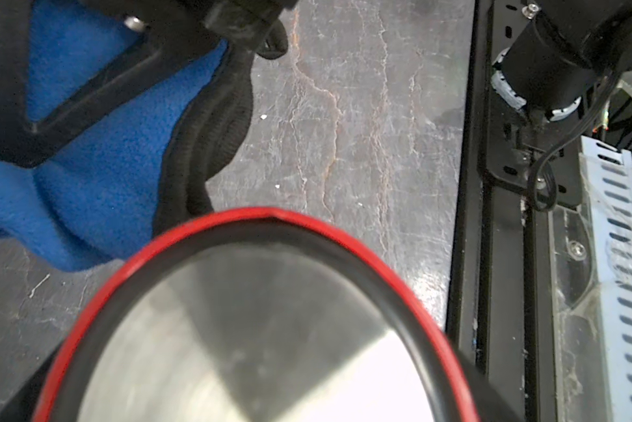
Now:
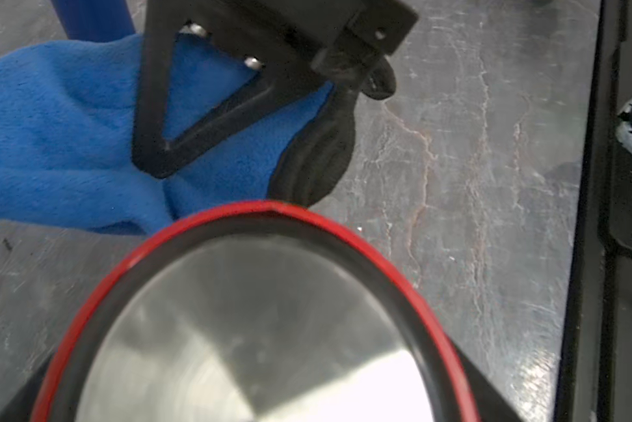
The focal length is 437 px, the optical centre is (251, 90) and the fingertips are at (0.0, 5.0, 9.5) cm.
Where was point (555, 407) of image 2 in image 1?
[446, 320]
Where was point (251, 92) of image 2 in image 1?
[134, 59]
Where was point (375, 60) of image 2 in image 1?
[275, 16]
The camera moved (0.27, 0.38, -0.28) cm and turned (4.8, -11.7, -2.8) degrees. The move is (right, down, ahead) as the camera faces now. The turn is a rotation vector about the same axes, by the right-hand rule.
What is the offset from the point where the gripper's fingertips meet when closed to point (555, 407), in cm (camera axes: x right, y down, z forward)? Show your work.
In image 1: (446, 320)
Lens distortion: small, but non-square pixels can throw off triangulation
Depth: about 24.2 cm
Right of the camera: about 16.9 cm
Down from the camera: about 16.5 cm
Offset = (right, down, depth) - fingertips = (16.9, 16.5, 24.2) - (0.0, 5.0, 9.5) = (16.9, 11.5, 14.7) cm
Would closing now pinch that exact spot? no
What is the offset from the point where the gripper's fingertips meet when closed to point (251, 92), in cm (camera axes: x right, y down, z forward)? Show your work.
In image 1: (134, 59)
Lens distortion: small, but non-square pixels can throw off triangulation
Depth: about 15.5 cm
Right of the camera = (x - centre x) * depth / focal length = (251 - 251) * 15.5 / 437 = 0.0 cm
Down from the camera = (y - centre y) * depth / focal length = (92 - 90) * 15.5 / 437 = 0.1 cm
Offset = (right, down, depth) - fingertips = (0.0, 0.1, 15.5) - (0.0, 5.0, 9.5) = (0.0, -4.9, 6.0) cm
Would closing now pinch that exact spot? no
